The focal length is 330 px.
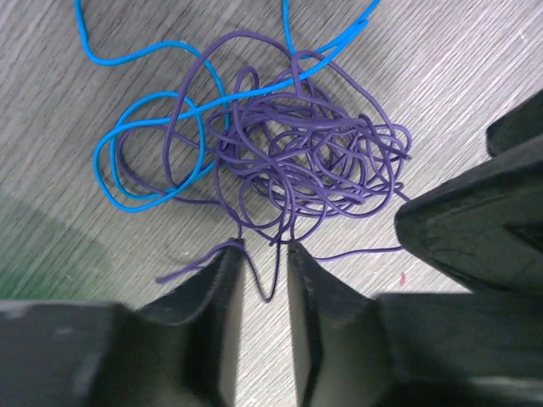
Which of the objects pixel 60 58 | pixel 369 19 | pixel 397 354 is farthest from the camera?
pixel 369 19

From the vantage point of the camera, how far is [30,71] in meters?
0.116

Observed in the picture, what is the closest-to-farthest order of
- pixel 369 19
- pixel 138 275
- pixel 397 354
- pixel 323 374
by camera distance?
pixel 397 354 < pixel 323 374 < pixel 369 19 < pixel 138 275

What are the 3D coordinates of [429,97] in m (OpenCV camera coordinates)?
(0.076, -0.053, 0.160)

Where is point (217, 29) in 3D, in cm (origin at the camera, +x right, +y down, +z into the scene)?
(-2.1, -6.7, 12.5)

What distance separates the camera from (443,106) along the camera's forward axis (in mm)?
165

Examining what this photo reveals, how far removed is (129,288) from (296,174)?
98mm

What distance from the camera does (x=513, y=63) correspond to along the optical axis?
165 millimetres

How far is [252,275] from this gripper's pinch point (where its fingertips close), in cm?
3.4

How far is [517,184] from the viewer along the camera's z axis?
5.0cm

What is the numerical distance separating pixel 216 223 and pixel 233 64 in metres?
0.071

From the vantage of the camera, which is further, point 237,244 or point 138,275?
point 138,275

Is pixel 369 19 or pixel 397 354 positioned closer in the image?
pixel 397 354

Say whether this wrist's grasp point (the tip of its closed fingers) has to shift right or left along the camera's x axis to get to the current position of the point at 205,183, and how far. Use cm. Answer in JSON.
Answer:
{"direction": "left", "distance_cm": 2.6}

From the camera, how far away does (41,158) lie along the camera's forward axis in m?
0.128

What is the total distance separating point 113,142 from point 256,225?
0.233 feet

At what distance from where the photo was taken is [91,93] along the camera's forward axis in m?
0.123

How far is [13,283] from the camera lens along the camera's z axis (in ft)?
0.475

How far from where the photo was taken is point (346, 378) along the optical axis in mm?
54

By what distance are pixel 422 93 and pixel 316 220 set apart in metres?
0.080

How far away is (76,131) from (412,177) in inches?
6.26

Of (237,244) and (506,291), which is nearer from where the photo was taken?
(506,291)

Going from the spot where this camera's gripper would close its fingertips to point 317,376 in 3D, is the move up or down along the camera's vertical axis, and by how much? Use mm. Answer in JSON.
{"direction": "down", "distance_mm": 17}

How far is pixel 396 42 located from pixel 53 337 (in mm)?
161

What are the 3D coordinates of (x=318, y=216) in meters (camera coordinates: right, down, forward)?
(0.023, 0.006, 0.166)

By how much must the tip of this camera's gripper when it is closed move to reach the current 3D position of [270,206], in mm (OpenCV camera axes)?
(2, -18, 13)

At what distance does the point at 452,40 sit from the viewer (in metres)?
0.152
